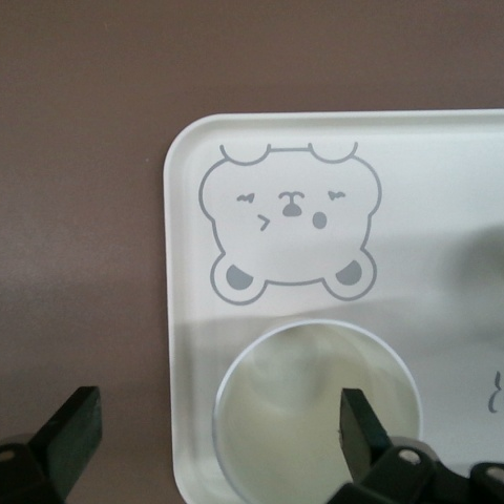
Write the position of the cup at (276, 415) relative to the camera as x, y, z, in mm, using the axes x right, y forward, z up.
(17, 220, -86)
